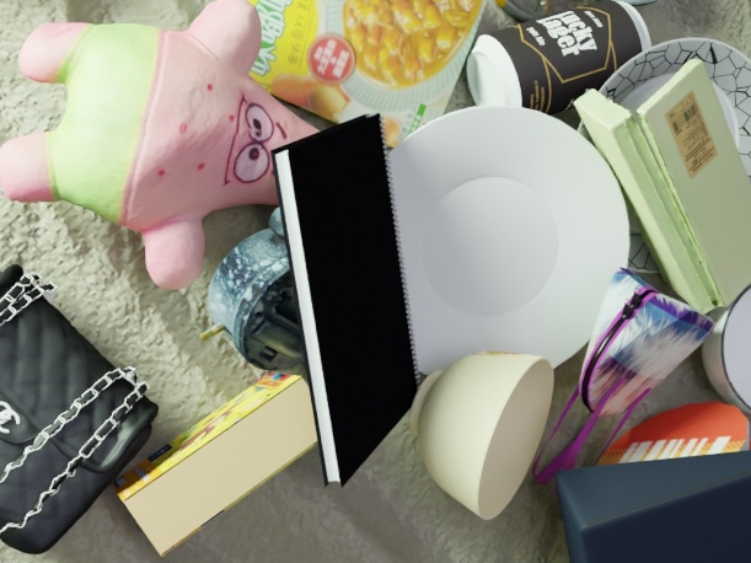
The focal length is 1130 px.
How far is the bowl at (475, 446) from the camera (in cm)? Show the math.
Edges: (488, 352), (488, 520)
Real size ≈ 11.8 cm
Size in pixels = 520 - 352 = 168 px
Depth = focal length × real size / size in pixels = 1130 × 11.8 / 168 = 79.4 cm
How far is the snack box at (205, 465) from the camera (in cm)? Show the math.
Edges: (134, 521), (310, 397)
Real size ≈ 13.7 cm
Size in pixels = √((310 - 134)² + (521 - 397)²) = 215 px
Depth = focal length × real size / size in pixels = 1130 × 13.7 / 215 = 72.0 cm
